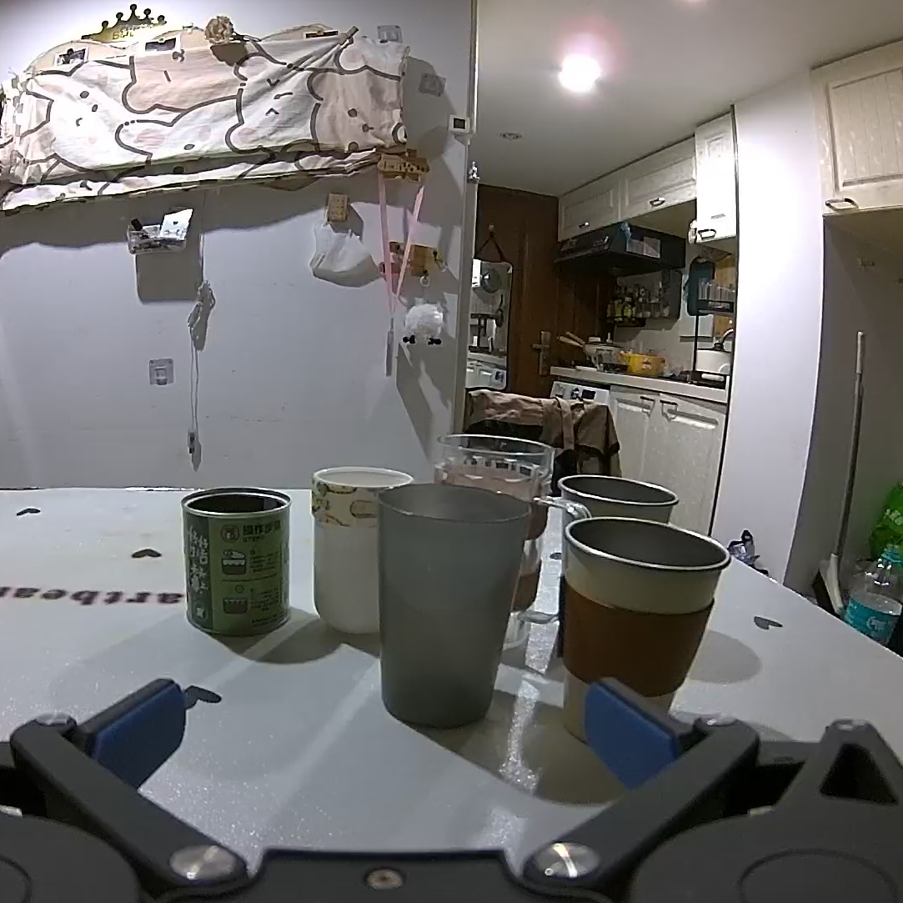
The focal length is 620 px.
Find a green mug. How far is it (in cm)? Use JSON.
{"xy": [235, 529], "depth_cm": 36.8}
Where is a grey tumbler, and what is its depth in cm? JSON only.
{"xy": [448, 544], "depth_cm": 26.8}
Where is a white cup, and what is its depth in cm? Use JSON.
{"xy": [342, 491], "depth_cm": 36.4}
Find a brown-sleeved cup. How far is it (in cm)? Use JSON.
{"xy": [638, 582], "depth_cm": 24.9}
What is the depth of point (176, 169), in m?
1.095
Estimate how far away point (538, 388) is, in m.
3.379
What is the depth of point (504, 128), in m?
2.207
